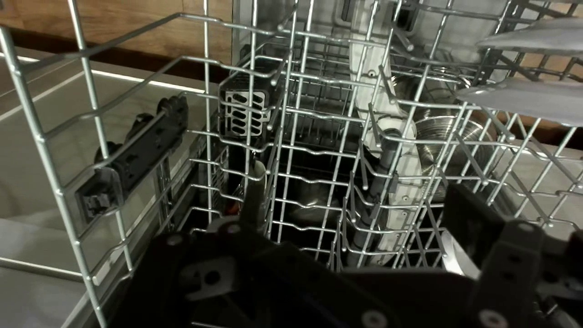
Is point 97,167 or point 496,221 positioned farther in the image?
point 97,167

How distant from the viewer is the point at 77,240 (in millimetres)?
246

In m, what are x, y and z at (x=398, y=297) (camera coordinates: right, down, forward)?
(0.027, 0.034, 0.087)

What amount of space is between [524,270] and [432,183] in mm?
321

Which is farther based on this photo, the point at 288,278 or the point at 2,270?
the point at 2,270

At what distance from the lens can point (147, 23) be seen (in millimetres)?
953

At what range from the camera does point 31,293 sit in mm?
378

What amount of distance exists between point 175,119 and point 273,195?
154 mm

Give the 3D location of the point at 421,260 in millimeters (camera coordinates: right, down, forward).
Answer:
(178, 133, 466)

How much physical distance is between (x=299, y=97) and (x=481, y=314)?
317 mm

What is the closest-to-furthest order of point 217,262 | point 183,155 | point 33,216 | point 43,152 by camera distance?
point 217,262 < point 43,152 < point 33,216 < point 183,155

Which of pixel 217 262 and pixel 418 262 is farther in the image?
pixel 418 262

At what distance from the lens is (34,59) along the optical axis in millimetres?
856

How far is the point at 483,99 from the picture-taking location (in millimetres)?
234

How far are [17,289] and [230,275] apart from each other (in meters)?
0.41

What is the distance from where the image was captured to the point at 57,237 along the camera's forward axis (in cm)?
43.9

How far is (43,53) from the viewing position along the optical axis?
89.0cm

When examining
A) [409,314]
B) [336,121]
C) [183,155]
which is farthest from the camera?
[336,121]

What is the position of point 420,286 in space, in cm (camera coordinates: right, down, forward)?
(3.4, 3.3, 9.1)

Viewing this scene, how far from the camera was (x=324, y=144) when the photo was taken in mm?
829

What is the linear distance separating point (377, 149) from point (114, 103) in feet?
0.92

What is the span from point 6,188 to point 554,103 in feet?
2.16

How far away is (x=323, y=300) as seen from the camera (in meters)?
0.08
